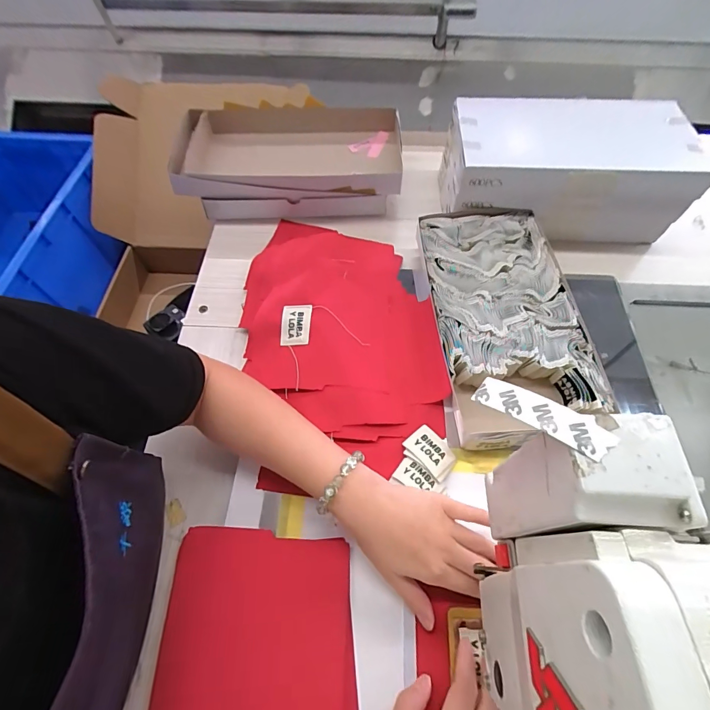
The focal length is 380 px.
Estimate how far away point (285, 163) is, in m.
0.561
